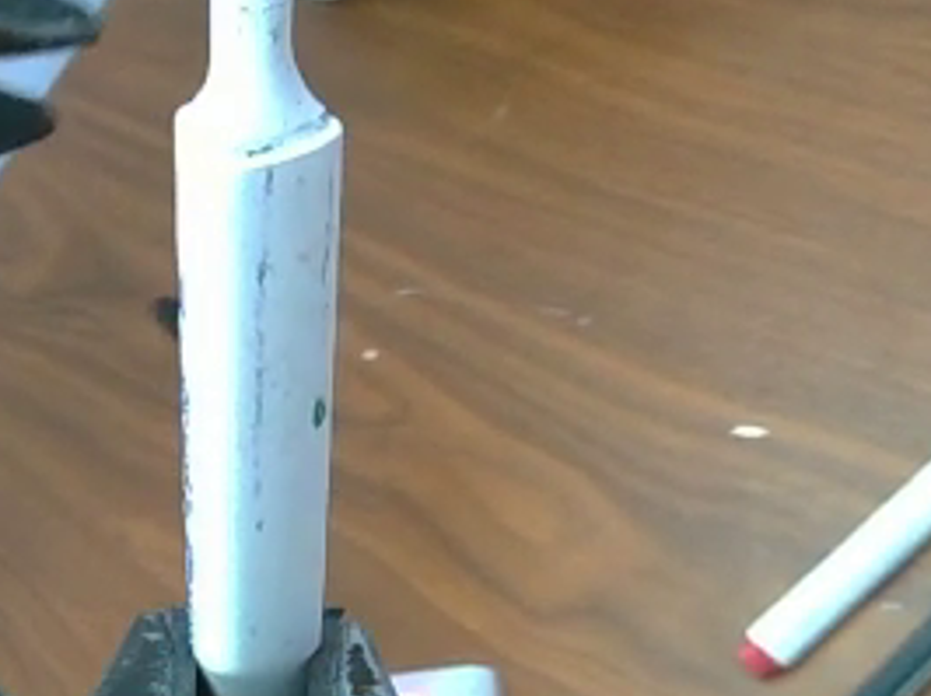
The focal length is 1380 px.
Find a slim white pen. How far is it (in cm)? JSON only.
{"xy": [253, 138], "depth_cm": 10.0}
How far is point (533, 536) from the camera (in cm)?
43.2
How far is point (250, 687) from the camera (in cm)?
12.7
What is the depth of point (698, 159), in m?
0.445
